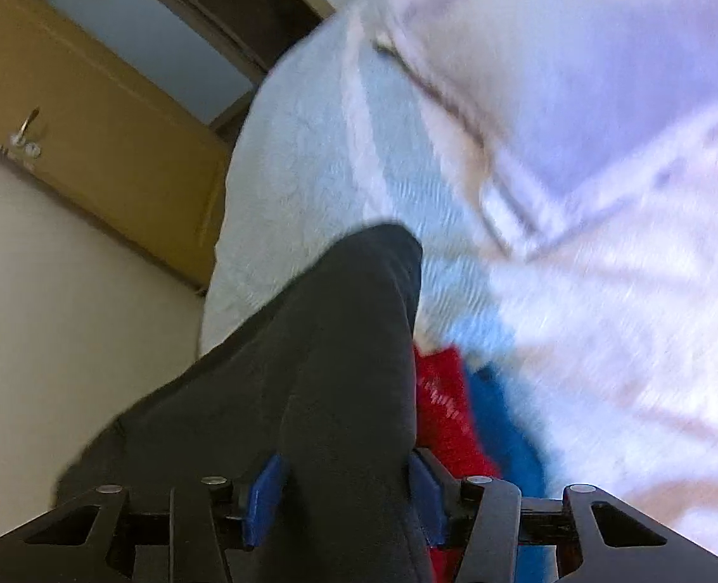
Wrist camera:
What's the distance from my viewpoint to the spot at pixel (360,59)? 0.55 m
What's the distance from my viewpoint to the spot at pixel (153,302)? 1.45 m
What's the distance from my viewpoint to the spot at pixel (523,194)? 0.33 m
